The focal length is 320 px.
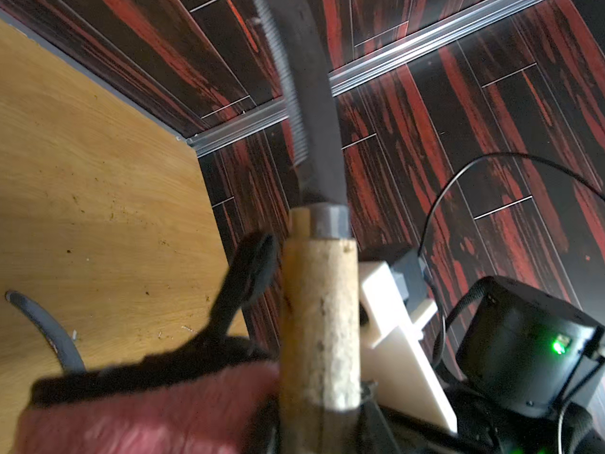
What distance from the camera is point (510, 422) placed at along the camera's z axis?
19.3 centimetres

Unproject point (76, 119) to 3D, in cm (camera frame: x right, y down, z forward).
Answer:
(-26.4, -11.8, 38.9)

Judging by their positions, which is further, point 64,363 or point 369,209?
point 369,209

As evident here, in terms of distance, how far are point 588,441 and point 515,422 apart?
5.3 centimetres

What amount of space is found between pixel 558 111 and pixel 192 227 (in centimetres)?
71.3

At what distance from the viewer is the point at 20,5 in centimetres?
36.0

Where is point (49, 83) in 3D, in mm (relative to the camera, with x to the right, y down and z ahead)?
(-281, -150, 371)

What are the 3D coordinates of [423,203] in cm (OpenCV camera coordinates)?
(24.4, -4.4, 63.2)

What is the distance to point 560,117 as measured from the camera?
60.0 cm

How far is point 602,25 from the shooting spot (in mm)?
604

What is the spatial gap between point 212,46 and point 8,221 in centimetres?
36.0

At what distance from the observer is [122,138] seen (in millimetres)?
461

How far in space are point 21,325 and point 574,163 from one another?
2.690 ft

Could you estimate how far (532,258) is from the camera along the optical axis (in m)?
0.58

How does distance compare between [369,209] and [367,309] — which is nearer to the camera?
[367,309]

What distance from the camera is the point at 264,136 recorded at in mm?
707

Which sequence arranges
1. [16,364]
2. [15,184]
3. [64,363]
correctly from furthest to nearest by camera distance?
[15,184] > [64,363] > [16,364]

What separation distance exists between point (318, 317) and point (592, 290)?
718 millimetres

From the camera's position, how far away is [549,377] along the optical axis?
0.17m

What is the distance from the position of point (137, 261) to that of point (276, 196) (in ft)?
1.11

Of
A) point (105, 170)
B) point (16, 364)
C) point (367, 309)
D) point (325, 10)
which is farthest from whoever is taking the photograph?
point (325, 10)

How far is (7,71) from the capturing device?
1.066 ft
